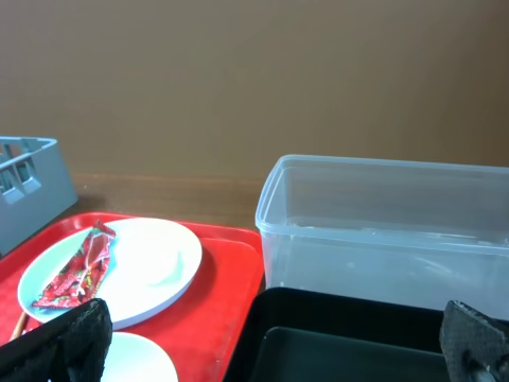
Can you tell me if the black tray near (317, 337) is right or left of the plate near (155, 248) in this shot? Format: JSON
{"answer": "right"}
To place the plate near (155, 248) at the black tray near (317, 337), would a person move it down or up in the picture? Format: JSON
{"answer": "down"}
